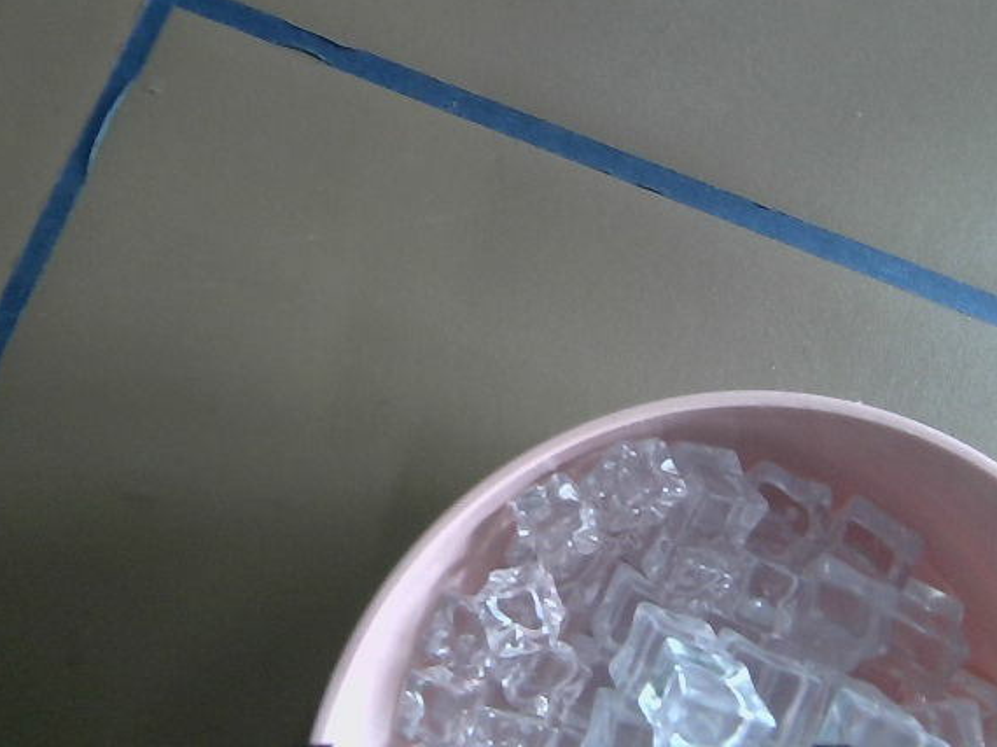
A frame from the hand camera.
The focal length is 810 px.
How wide is the ice located at <870, 537> from the gripper's point of view (inches)? Format: JSON
Answer:
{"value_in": 0.7}
For this image, determine the depth of the ice located at <870, 537>. Report lengths in inches. Format: JSON
Answer:
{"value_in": 9.1}
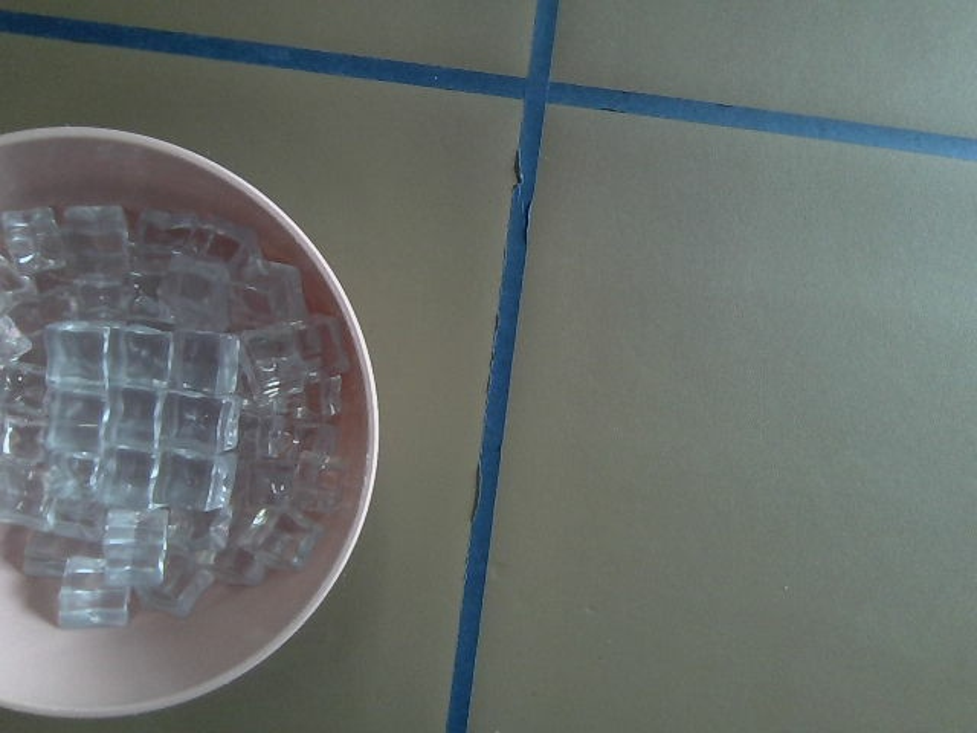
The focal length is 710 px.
For this image, determine the depth of the large pink bowl located at <164, 660>. Report lengths in inches. Format: JSON
Answer:
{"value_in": 10.6}
